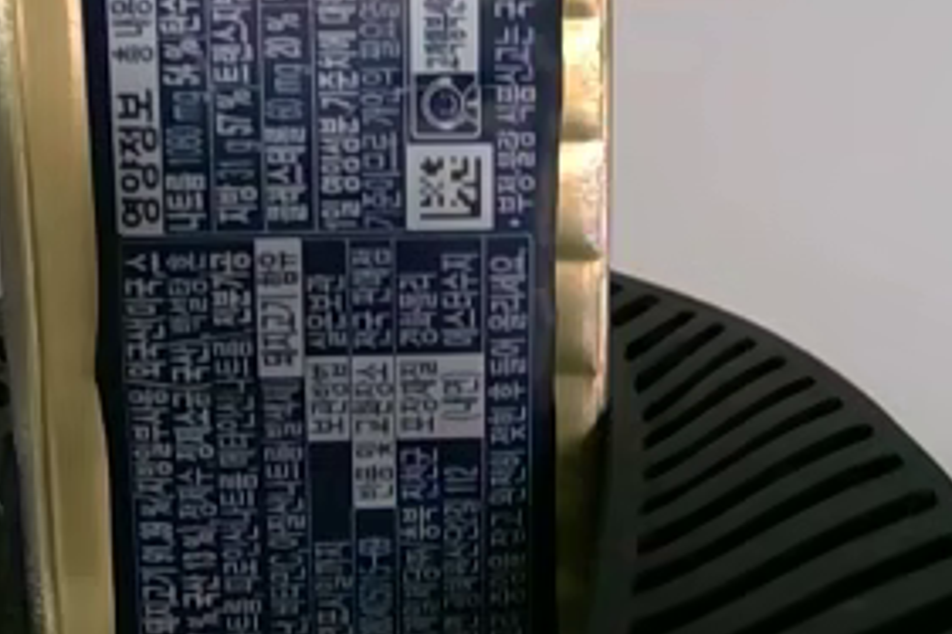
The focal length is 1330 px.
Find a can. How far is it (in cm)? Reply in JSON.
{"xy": [296, 1], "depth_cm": 9.9}
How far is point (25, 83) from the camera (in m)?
0.098
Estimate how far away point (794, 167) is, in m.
0.650
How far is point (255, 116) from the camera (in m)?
0.100
